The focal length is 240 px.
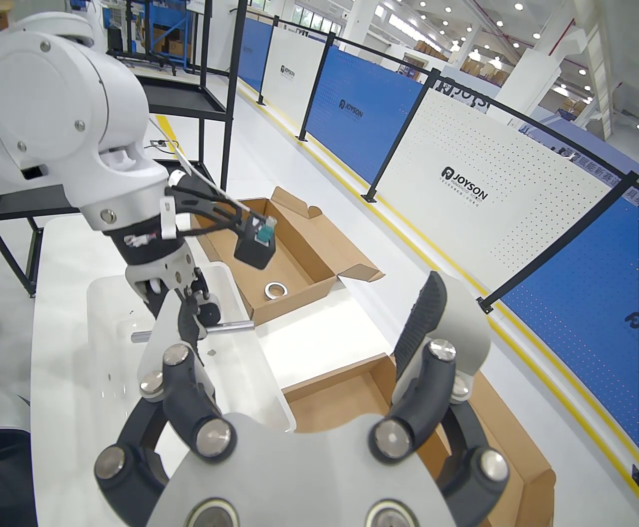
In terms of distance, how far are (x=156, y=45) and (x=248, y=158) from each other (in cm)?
261.2

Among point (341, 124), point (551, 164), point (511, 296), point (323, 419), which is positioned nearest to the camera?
point (323, 419)

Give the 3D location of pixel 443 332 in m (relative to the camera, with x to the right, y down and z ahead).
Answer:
(0.045, 0.023, 0.085)

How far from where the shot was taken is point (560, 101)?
2357mm

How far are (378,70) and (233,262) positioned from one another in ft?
7.357

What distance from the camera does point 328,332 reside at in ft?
1.654

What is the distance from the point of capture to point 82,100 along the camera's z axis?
137 millimetres

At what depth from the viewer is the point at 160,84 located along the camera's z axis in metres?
0.820

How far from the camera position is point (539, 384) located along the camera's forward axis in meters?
1.342

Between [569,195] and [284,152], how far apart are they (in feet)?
6.970

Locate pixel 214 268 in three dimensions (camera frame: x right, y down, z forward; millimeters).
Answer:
(-169, 6, 415)

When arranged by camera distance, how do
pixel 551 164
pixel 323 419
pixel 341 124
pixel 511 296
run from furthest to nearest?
pixel 341 124, pixel 511 296, pixel 551 164, pixel 323 419

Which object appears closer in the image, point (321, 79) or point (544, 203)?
point (544, 203)

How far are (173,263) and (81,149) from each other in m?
0.116

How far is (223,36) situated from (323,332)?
4834 millimetres

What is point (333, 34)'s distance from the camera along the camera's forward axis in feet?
7.298

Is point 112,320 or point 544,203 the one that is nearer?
point 112,320

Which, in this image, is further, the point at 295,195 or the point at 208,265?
the point at 295,195

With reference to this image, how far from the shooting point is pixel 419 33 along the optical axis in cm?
391.7

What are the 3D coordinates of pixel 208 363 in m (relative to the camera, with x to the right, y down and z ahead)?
(-0.168, 0.157, 0.388)

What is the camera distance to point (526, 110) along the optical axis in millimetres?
2315

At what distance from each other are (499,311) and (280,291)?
1.734 m

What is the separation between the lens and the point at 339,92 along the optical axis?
7.262 feet
